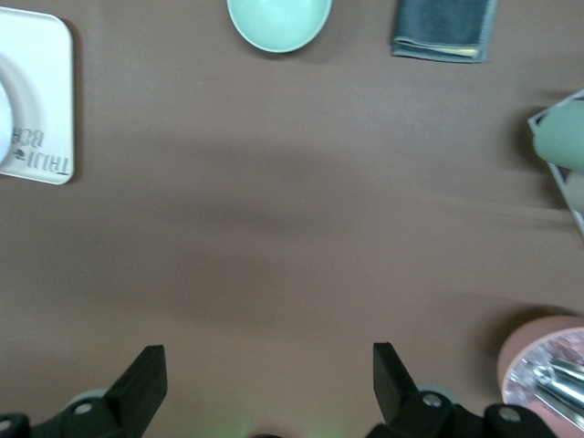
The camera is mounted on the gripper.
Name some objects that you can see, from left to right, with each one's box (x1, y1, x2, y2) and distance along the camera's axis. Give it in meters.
- white tray: [0, 7, 75, 184]; 0.561 m
- mint green bowl: [227, 0, 332, 53]; 0.499 m
- blue cloth: [393, 0, 496, 63]; 0.469 m
- pink bowl: [497, 316, 584, 438]; 0.499 m
- white tray: [528, 89, 584, 238]; 0.493 m
- green cup: [534, 100, 584, 172]; 0.415 m
- silver metal utensil: [534, 360, 584, 431]; 0.517 m

